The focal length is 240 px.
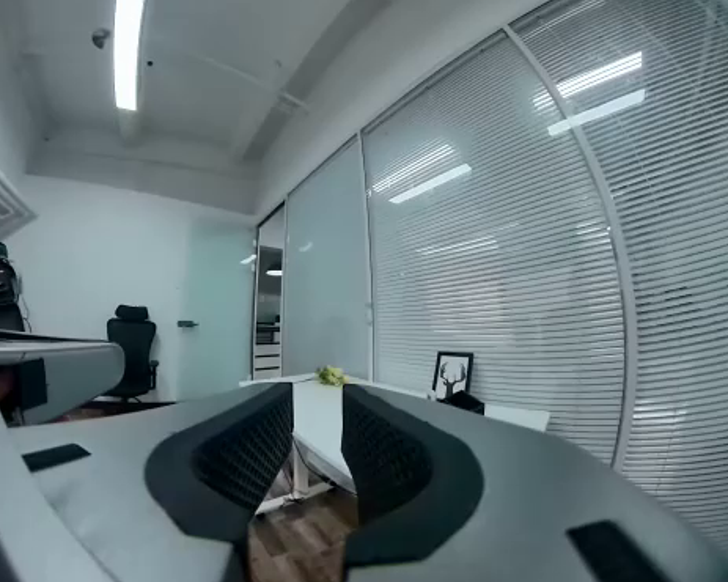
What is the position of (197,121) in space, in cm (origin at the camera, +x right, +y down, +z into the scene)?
(-206.7, -219.7, 214.8)

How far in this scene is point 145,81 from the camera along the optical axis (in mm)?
1315

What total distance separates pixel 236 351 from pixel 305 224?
78.09 inches

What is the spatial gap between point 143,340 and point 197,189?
2067 millimetres

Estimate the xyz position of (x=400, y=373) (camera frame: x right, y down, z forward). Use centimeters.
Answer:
(19.5, 43.0, 123.8)

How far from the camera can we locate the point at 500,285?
0.92m

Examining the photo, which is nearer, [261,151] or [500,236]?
[500,236]

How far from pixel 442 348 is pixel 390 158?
1.09m

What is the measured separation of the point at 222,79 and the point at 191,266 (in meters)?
2.25

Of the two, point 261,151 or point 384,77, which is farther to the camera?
point 261,151

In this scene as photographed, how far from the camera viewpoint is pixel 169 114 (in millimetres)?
1873

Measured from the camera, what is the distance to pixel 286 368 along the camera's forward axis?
2114 millimetres

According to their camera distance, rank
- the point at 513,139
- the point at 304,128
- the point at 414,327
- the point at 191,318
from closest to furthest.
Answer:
the point at 513,139 → the point at 414,327 → the point at 304,128 → the point at 191,318

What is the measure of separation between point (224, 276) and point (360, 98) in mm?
2543

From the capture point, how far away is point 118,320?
68.68 inches

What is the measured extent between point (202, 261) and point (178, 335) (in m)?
0.98

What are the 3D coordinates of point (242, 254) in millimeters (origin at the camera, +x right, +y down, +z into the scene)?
(-1626, -494, 2913)

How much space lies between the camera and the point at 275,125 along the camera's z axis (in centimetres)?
254.8

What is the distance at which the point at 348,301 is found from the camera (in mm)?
1546

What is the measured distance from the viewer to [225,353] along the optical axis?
2.68m

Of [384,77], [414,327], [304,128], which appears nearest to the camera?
[414,327]

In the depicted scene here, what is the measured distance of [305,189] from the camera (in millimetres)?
2027

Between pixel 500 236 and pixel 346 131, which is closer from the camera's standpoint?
pixel 500 236
